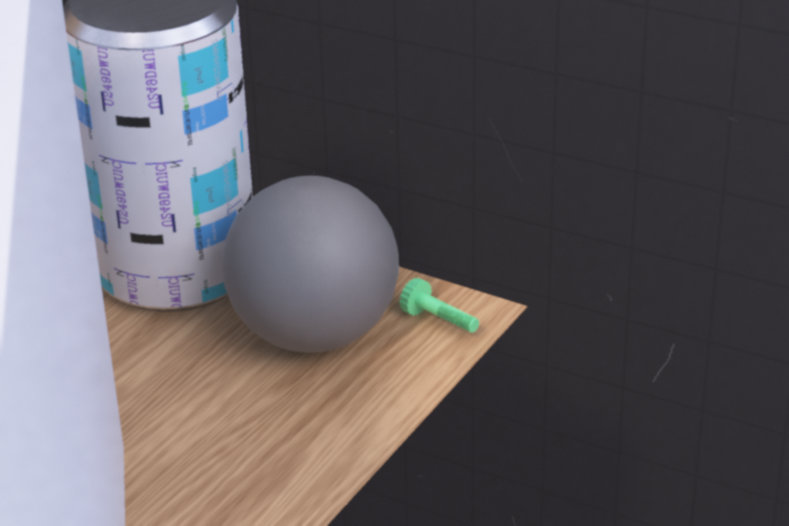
Operator: What's the depth to the ball near x=310, y=264? In cm, please. Just the number.
Robot: 62.3
Operator: I'd like to know the distance between the ball near x=310, y=264 and the bolt near x=422, y=300. In cm, please. Just the number.
Robot: 7.0
Operator: camera to the can near x=161, y=143 distance pls
In cm, please. Just the number.
Robot: 64.4
Operator: For this image, determine the depth of the bolt near x=422, y=300. In cm, please. Just the number.
Robot: 67.7
Operator: Estimate depth: the surface at x=354, y=200. In cm, please. Just the number.
Robot: 63.9
Operator: What's the camera depth reading for the surface at x=579, y=213? In cm, please. Just the number.
Robot: 83.4
Operator: Which is closer to where the photo was taken from, the surface at x=781, y=283 or the surface at x=356, y=343?
Robot: surface at x=356, y=343
Operator: Which one is less deep in the scene, the surface at x=366, y=292 or the surface at x=588, y=354?
Robot: surface at x=366, y=292
